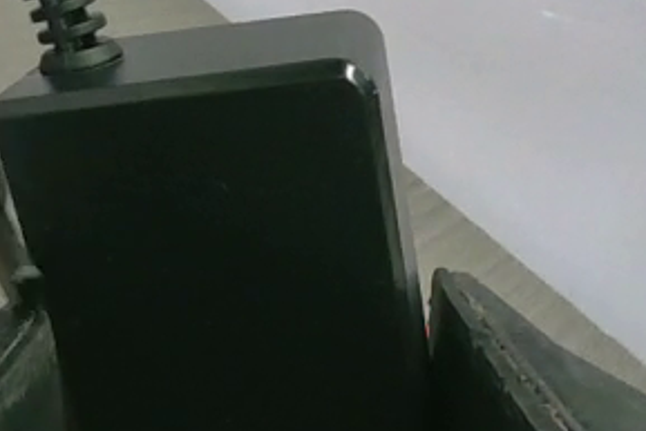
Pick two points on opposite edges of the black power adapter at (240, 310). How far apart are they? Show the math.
Real size ≈ 4.4 cm
Edges: (56, 338), (417, 285)
Size in pixels = √((417 - 56)² + (338 - 285)²) = 365 px
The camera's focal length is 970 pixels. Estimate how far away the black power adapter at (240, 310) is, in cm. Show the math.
Depth = focal length × real size / size in pixels = 970 × 4.4 / 365 = 11.7 cm
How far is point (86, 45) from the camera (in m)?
0.118
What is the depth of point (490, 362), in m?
0.106
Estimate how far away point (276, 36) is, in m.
0.118
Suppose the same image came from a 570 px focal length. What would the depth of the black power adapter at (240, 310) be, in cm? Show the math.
Depth = focal length × real size / size in pixels = 570 × 4.4 / 365 = 6.9 cm
